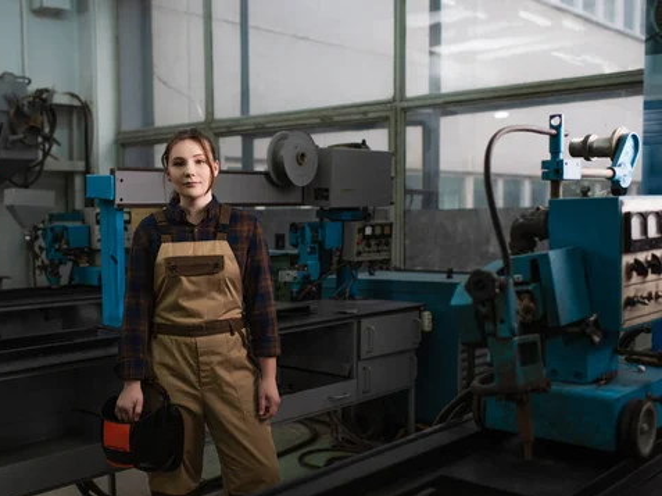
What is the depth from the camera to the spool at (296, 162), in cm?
310.0
